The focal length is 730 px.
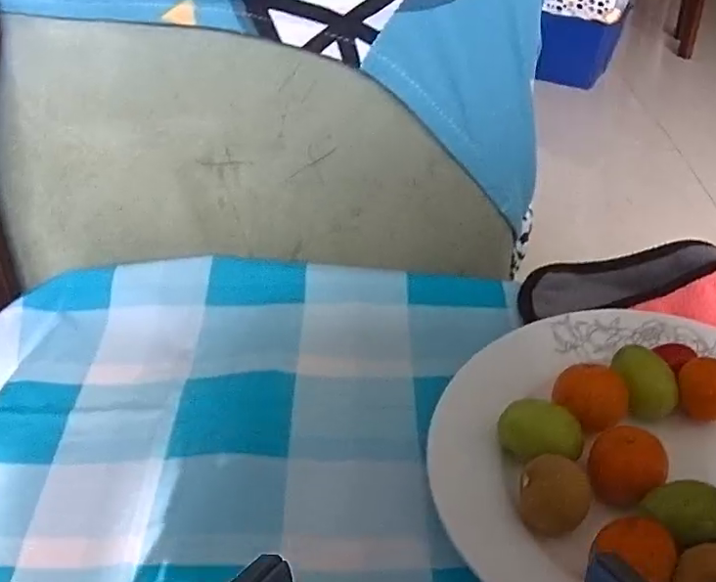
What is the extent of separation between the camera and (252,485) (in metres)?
0.29

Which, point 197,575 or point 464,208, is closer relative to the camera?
point 197,575

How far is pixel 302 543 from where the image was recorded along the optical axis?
26.5 cm

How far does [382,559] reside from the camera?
0.26 metres

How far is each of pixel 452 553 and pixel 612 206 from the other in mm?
1054

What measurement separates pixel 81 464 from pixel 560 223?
0.97 m

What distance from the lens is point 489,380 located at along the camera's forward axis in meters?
0.32

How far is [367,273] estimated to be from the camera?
16.30 inches

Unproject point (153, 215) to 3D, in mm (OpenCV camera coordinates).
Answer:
(-120, -46, 415)

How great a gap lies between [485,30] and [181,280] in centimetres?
21.3

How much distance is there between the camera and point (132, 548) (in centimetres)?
26.4

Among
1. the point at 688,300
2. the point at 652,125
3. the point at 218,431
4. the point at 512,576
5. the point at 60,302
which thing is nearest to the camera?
the point at 512,576

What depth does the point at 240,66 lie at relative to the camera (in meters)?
0.36

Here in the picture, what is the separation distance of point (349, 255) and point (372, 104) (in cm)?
9.3

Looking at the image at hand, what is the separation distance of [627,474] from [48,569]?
231 millimetres

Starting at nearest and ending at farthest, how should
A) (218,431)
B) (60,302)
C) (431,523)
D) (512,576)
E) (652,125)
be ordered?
(512,576)
(431,523)
(218,431)
(60,302)
(652,125)

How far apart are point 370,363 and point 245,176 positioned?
0.13 metres

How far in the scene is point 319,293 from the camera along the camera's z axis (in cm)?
40.3

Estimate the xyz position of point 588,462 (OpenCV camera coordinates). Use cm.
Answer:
(9.0, 6.7, 27.1)

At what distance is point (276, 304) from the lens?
0.40 metres

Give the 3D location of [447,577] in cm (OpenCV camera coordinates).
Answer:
(3.2, 10.5, 25.2)

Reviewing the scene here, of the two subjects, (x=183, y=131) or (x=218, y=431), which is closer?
(x=218, y=431)

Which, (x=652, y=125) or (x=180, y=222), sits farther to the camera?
(x=652, y=125)
